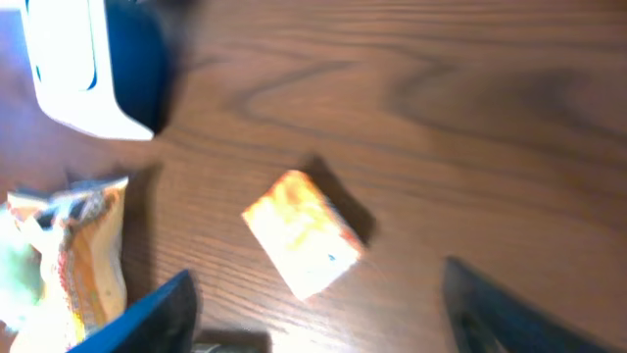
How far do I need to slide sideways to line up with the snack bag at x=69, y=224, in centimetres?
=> left: 18.5cm
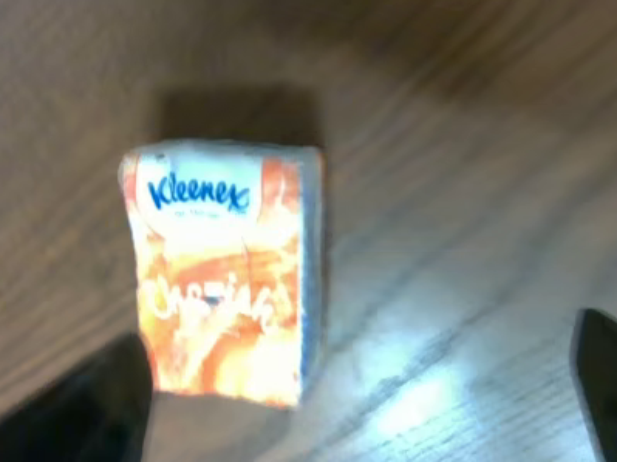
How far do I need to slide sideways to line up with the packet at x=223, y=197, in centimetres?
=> left: 3.3cm
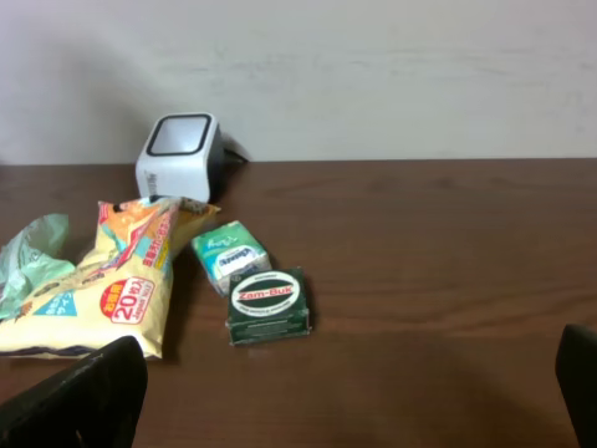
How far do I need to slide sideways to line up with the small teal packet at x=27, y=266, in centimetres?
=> left: 27.4cm
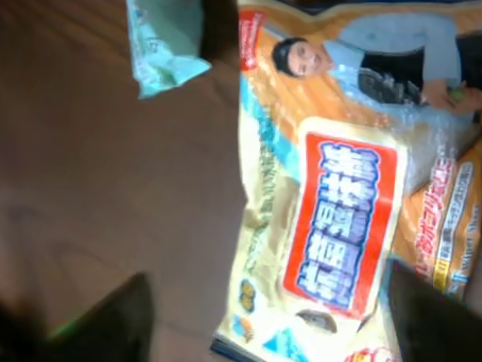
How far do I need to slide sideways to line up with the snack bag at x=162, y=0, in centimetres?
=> left: 5.6cm
